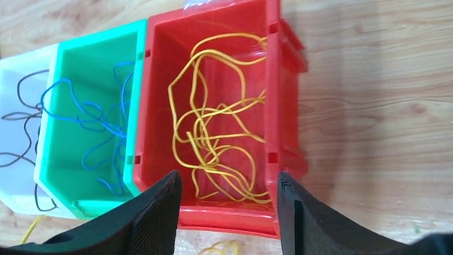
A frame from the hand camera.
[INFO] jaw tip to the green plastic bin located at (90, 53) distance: 251 mm
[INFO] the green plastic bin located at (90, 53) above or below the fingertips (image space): above
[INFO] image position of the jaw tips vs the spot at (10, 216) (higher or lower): higher
